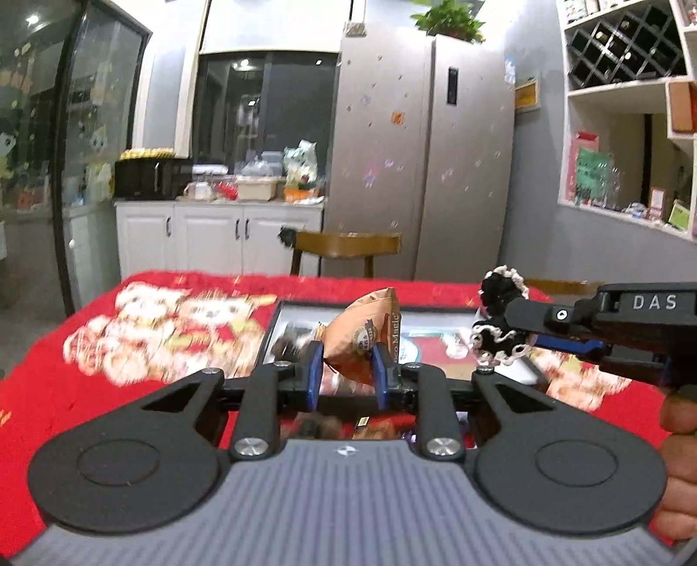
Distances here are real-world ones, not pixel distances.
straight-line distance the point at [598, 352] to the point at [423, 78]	5.1 feet
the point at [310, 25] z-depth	6.1 feet
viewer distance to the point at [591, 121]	3.5 feet
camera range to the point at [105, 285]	6.1 feet
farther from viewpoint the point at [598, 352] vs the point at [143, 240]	the point at [143, 240]
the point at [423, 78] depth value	4.4 feet
